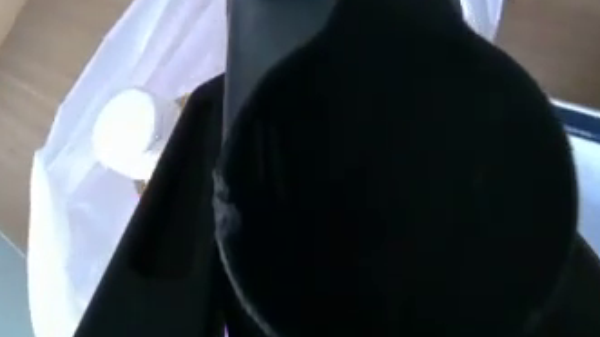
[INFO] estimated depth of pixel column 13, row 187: 22.6 inches
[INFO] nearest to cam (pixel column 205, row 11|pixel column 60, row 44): Pixel column 205, row 11
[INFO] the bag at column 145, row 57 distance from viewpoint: 13.6 inches
